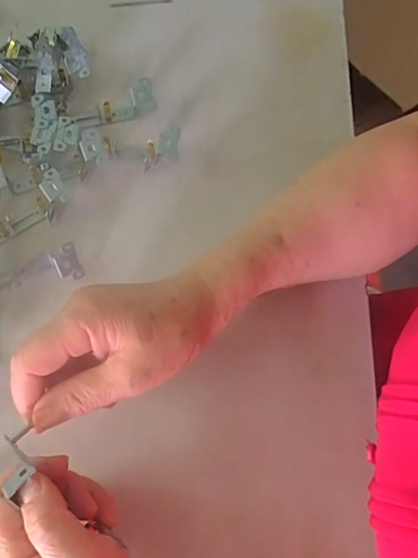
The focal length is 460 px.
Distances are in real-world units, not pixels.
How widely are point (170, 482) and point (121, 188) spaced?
0.246 m

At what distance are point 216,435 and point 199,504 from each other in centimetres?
5.1

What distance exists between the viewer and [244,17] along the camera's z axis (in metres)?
0.463

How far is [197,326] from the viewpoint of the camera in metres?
0.276

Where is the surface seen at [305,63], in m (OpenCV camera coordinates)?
(0.087, -0.201, 0.460)

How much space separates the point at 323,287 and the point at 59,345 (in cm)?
22.5

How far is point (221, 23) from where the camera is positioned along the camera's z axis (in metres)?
0.454

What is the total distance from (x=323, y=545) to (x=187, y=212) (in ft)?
0.928

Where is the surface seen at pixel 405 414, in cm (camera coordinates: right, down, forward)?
(10.7, 7.6, 26.3)

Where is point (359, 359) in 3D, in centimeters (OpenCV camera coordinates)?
(11.7, 6.6, 37.7)

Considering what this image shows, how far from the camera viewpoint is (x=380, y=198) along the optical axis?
34.2cm

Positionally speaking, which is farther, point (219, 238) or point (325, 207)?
point (219, 238)

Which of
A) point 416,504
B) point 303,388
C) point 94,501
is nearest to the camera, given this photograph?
point 416,504

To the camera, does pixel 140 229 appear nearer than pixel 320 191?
No

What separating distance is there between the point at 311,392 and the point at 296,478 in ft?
0.216

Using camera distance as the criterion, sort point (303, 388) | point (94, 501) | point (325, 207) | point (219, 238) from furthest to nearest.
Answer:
point (219, 238) → point (303, 388) → point (325, 207) → point (94, 501)

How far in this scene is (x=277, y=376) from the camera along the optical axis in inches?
14.53

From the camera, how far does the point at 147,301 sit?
0.878 feet

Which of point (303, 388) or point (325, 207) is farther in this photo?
point (303, 388)

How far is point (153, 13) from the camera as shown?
46.2cm

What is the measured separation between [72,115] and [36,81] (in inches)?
1.63

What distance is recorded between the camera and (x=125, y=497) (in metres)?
0.314

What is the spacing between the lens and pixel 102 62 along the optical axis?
0.445 meters
